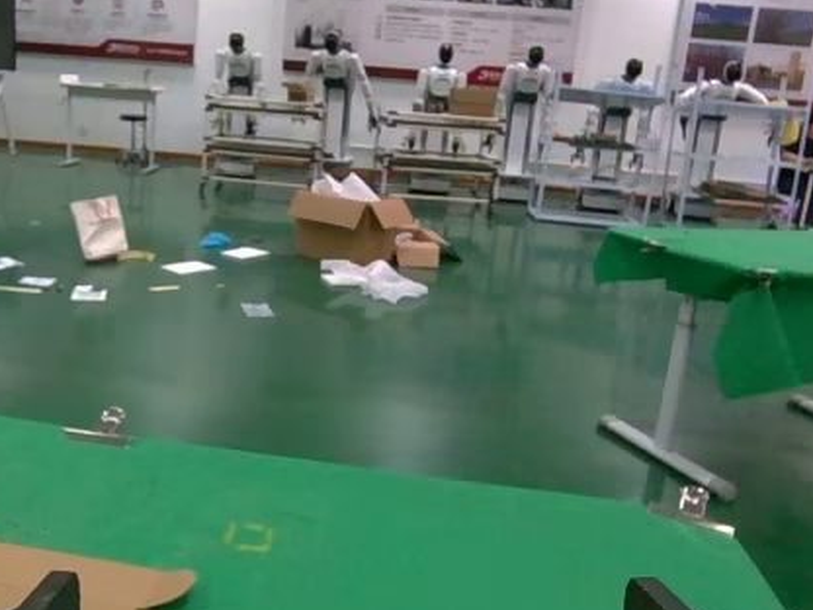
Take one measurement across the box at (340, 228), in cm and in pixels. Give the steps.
Physical size ≈ 61.5 cm
Endpoints: (296, 225), (398, 232)
Size in pixels = √((398 − 296)² + (232 − 225)²) = 102 px
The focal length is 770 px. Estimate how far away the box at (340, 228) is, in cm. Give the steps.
Distance = focal length × physical size / size in pixels = 770 × 61.5 / 102 = 464.3 cm
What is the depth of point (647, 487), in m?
2.390
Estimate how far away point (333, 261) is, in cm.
451.1
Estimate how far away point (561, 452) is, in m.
2.571
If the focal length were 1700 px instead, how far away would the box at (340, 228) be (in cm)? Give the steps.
Distance = focal length × physical size / size in pixels = 1700 × 61.5 / 102 = 1025.0 cm
